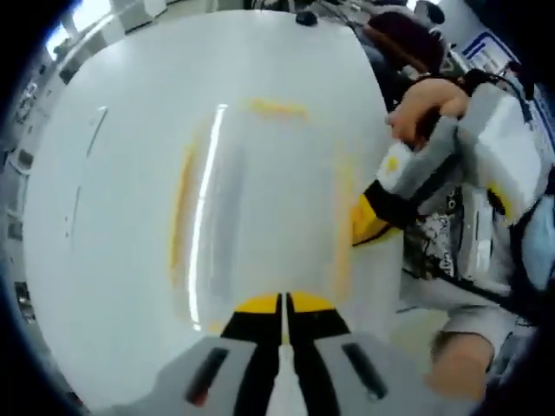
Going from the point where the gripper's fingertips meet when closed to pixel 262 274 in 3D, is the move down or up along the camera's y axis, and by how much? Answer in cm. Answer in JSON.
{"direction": "down", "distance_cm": 2.5}

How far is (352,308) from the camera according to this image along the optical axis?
7.94 inches

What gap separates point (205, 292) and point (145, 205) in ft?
0.444

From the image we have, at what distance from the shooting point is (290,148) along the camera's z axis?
0.226 meters

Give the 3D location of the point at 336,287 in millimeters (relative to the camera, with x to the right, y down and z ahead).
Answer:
(67, 99, 204)

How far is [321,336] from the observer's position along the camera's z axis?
0.191 ft

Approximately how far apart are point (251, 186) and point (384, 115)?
0.271 metres

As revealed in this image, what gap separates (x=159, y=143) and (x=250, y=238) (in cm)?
18.6

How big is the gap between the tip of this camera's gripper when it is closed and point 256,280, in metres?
0.081

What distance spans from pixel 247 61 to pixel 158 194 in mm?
268

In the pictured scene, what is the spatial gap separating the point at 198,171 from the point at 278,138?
0.111 meters

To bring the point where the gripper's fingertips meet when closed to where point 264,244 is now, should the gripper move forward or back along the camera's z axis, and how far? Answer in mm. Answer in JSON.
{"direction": "forward", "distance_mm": 79}

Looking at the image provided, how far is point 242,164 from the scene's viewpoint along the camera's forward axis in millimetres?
215

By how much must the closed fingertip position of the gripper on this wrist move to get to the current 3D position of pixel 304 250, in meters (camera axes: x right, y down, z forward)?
(0.030, 0.000, 0.083)

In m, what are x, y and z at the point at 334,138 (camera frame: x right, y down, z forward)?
(0.075, -0.098, 0.238)

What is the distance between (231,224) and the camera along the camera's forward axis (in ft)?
0.663

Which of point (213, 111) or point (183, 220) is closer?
point (183, 220)

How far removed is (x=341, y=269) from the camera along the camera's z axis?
0.686 ft

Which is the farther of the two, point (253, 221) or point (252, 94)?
point (252, 94)

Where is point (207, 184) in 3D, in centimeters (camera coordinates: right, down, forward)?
(-8.9, -2.8, 20.6)

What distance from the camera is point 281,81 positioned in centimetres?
24.6

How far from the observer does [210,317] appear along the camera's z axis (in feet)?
0.586

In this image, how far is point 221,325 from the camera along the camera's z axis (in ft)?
0.585

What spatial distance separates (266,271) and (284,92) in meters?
0.255

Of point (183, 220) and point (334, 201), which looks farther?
point (334, 201)
